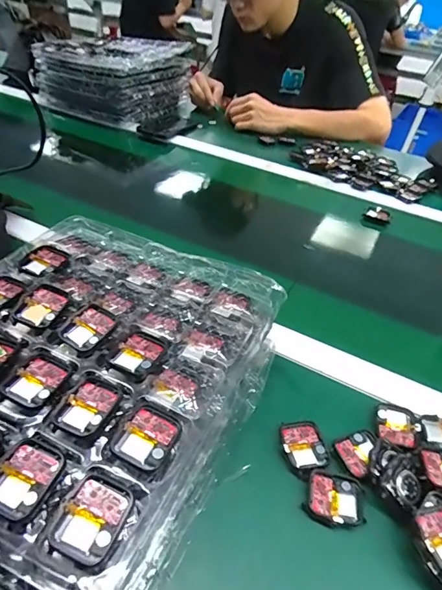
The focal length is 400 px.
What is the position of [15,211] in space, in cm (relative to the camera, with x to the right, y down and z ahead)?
(-29.0, -11.8, 56.0)

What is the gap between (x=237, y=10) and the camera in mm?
961

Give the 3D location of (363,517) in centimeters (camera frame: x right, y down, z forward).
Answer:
(11.0, 17.1, 30.5)

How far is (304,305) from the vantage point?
492 millimetres

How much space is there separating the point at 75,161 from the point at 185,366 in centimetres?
81.5

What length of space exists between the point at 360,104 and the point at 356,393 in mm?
876

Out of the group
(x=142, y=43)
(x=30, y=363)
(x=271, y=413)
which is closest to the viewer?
(x=30, y=363)

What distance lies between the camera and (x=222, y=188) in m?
1.202

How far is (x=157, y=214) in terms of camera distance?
1190mm

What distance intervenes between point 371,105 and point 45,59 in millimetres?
766

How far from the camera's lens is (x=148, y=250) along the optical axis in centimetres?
42.8

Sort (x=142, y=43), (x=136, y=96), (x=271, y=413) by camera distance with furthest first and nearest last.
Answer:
(x=142, y=43), (x=136, y=96), (x=271, y=413)

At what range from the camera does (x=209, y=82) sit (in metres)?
0.996

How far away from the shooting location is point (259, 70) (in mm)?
1152

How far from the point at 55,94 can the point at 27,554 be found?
0.923 m

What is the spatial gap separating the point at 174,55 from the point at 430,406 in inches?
36.99

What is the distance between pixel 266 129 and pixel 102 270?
70.3 centimetres

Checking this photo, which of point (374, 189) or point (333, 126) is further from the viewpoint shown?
point (333, 126)

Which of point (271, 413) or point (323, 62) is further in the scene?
point (323, 62)

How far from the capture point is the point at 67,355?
0.310m

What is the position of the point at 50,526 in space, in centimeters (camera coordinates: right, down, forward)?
(-9.7, 13.2, 22.5)

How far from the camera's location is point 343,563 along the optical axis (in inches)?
11.45

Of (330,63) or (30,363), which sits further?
(330,63)
